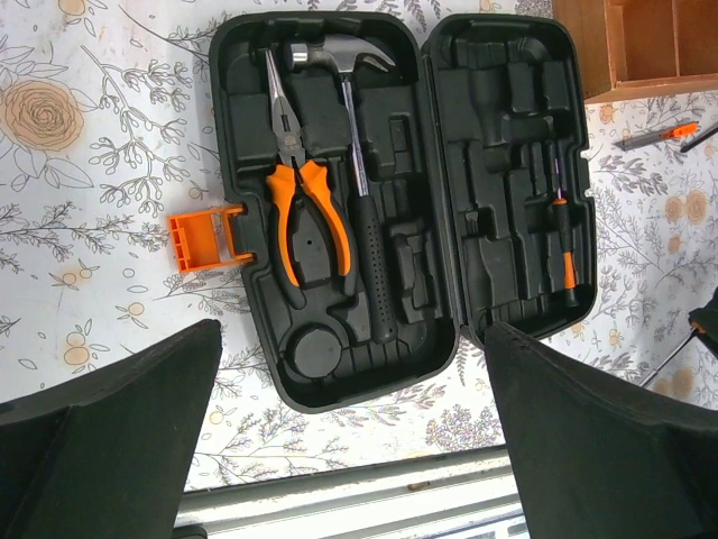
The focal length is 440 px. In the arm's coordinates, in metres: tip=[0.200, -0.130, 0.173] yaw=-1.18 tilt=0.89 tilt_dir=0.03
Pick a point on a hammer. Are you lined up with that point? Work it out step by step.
Hammer: at (376, 261)
Spot straight below the gripper: (267, 293)
Gap right in the image ≈ 0.078 m
Gap up in the image ≈ 0.019 m
Image right, in the arm's axes = (cos(yaw), sin(yaw)) = (cos(-1.18), sin(-1.18)) = (0.381, -0.925)
Image up, in the arm's axes = (-sin(yaw), cos(yaw)) = (0.925, 0.381)
Move = gap right × image right + gap up × image up = 0.078 × (0.381, -0.925) + 0.019 × (0.925, 0.381) = (0.047, -0.065) m
New position = tip + move = (0.200, -0.130) + (0.047, -0.065) = (0.247, -0.195) m
Length of the move = √(0.047² + (-0.065)²) = 0.080 m
Lined up (within 0.02 m)? 0.080 ≥ 0.02, so no
